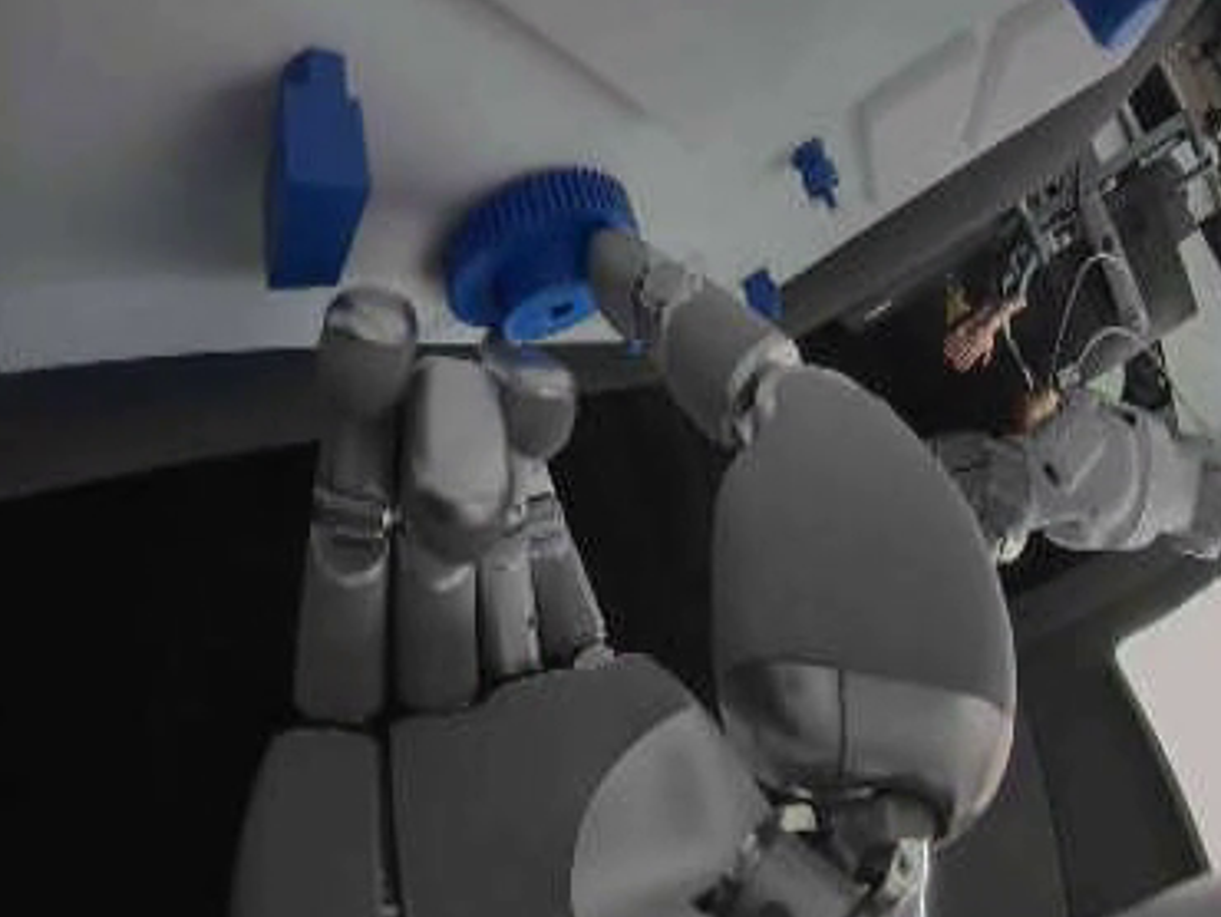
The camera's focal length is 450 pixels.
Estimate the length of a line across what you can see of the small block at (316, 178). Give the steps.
Real size ≈ 3.2 cm
Opposite edges: (316, 47), (316, 285)
Size in pixels = 285 - 47 = 238 px
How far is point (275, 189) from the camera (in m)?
0.053
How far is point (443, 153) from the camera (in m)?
0.090
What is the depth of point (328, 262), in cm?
6.2
